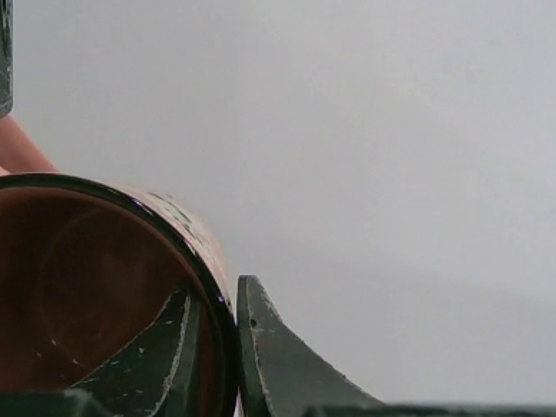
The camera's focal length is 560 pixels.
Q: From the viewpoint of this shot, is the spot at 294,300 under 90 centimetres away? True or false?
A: true
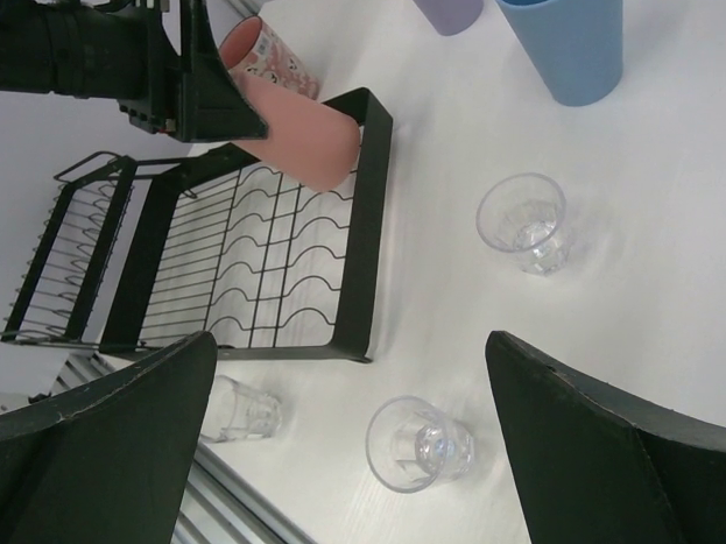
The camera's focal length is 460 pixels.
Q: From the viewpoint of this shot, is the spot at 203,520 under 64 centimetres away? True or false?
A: true
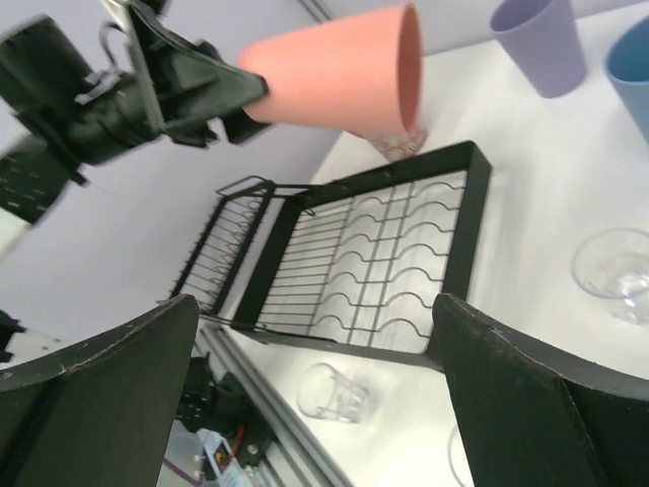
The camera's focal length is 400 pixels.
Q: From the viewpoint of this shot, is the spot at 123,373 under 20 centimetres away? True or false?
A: true
